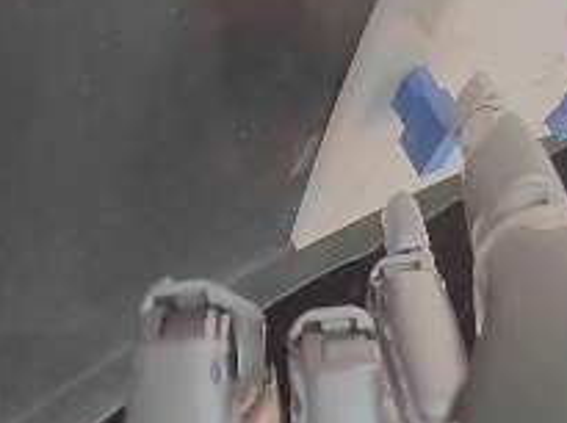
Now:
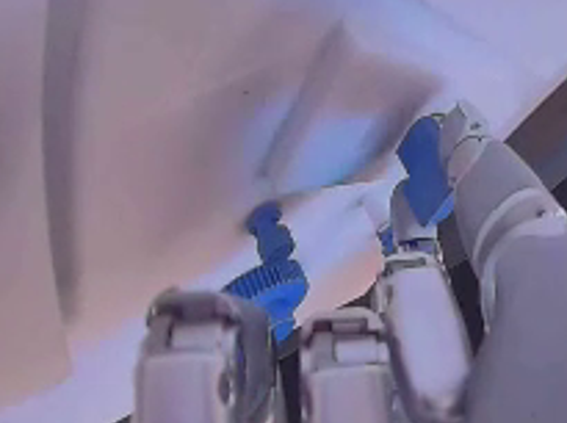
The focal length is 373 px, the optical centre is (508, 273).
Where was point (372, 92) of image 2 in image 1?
out of view
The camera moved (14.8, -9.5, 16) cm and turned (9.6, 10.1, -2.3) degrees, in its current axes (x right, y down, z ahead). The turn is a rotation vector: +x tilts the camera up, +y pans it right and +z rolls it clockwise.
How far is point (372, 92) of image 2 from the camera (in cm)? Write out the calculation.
Match in image 1: out of view, so can't triangulate
Depth ~ 10.4 cm
